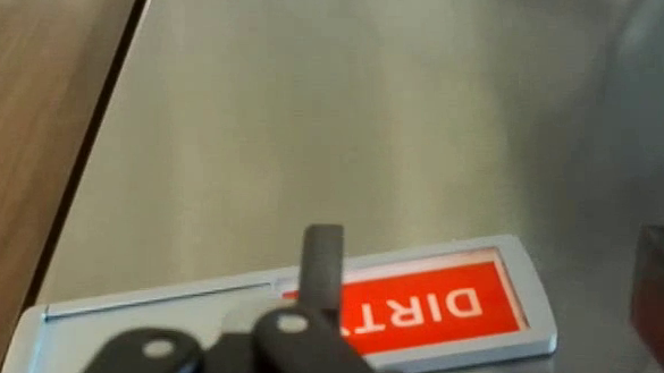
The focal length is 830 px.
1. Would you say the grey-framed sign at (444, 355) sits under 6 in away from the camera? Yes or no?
no
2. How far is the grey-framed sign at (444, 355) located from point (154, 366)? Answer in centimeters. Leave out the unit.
15.9
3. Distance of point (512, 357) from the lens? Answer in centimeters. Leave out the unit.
26.1
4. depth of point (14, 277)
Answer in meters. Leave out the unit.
0.344
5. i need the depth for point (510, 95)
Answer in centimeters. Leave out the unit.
40.0
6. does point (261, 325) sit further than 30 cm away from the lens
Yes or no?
no
